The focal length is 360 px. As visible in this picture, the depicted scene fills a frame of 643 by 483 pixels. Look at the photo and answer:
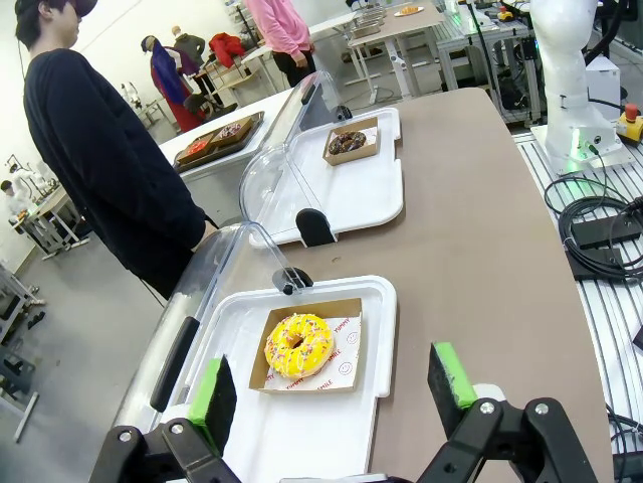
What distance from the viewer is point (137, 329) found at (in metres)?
2.15

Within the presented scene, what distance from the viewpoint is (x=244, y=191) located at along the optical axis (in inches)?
23.96

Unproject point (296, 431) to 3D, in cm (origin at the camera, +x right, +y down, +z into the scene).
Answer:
(-2.8, 22.3, 39.9)

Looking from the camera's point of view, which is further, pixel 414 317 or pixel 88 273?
pixel 88 273

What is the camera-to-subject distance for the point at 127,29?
3.27 metres

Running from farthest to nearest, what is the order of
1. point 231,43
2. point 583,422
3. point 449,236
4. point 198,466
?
1. point 231,43
2. point 449,236
3. point 583,422
4. point 198,466

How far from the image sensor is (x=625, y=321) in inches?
17.30

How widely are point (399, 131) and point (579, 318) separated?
563 mm

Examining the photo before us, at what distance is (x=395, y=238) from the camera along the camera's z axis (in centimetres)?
58.2

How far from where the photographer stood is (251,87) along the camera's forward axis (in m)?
3.65

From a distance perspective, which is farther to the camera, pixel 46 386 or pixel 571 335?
pixel 46 386

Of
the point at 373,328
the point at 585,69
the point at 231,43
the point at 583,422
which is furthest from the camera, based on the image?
the point at 231,43

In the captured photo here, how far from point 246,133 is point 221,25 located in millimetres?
3171

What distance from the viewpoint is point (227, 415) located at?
0.401 feet

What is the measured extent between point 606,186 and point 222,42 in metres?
3.72

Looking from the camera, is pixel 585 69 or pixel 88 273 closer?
pixel 585 69

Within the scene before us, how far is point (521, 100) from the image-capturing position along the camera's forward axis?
2074mm

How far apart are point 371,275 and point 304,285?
4.04 inches

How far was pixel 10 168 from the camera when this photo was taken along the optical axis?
10.737ft

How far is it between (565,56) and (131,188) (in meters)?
0.93

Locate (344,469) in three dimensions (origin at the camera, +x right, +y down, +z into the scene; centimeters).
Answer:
(2.6, 24.1, 34.2)

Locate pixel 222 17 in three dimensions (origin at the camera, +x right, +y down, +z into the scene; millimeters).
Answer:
(-1093, -2547, 3405)

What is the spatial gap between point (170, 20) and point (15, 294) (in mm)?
3504
